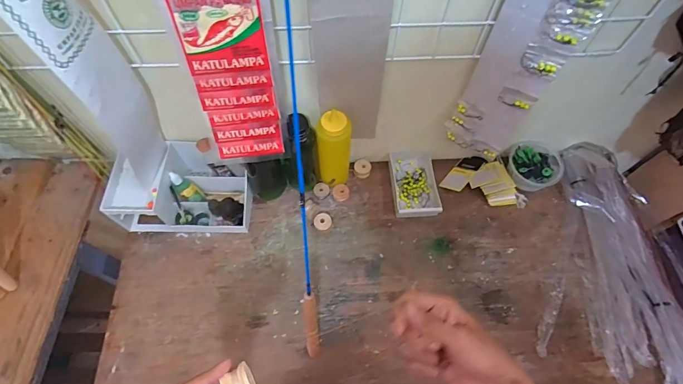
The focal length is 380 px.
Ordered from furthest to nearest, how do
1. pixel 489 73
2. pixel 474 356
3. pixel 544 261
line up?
1. pixel 544 261
2. pixel 489 73
3. pixel 474 356

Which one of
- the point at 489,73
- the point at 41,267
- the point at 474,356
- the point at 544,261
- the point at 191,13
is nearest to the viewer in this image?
the point at 474,356

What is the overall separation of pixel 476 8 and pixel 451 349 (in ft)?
1.343

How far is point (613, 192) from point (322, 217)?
52.5cm

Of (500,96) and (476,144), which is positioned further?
(476,144)

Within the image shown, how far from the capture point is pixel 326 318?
0.647m

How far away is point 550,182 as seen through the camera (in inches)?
28.21

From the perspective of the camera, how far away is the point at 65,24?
1.289 ft

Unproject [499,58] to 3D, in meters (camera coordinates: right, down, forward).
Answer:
(0.214, -0.181, 0.507)

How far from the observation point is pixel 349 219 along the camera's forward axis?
0.726m

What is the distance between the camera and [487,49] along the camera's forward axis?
51.1 cm

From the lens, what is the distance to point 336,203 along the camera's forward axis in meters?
0.738

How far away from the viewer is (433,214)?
71.3 centimetres

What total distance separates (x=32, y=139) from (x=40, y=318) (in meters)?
0.275

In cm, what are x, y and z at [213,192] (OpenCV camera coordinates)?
(-25.2, 0.2, 73.7)

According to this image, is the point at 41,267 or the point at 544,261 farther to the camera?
the point at 544,261

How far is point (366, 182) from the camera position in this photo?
76.4cm

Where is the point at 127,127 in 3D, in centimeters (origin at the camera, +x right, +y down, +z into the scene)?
(-30.2, -9.1, 53.0)

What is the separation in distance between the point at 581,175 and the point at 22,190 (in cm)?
102.8

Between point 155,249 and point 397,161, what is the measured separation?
0.501 m

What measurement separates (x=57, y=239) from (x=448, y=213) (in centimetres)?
69.3

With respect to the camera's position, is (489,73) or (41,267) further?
(41,267)

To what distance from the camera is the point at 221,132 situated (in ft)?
1.838
